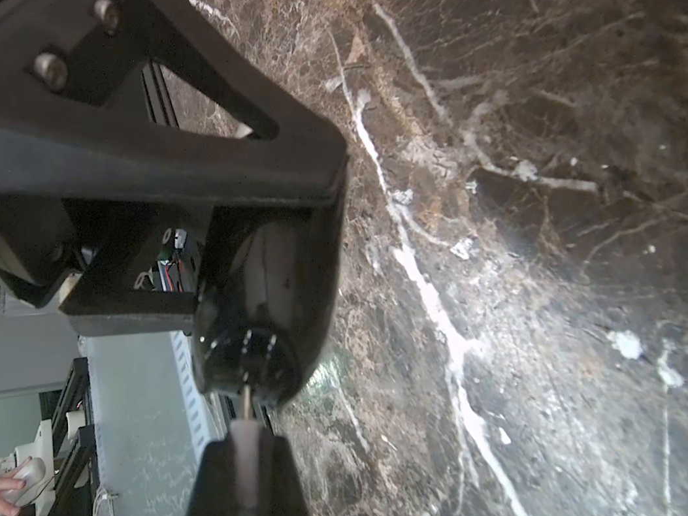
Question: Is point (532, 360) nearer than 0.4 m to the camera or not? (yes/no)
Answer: yes

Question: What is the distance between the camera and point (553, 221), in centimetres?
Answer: 18.5 cm

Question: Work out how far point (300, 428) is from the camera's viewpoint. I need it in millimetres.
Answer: 295 mm

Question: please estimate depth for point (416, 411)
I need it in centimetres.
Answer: 23.1 cm

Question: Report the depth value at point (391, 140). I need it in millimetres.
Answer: 237 mm

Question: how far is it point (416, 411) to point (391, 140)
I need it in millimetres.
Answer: 126 mm

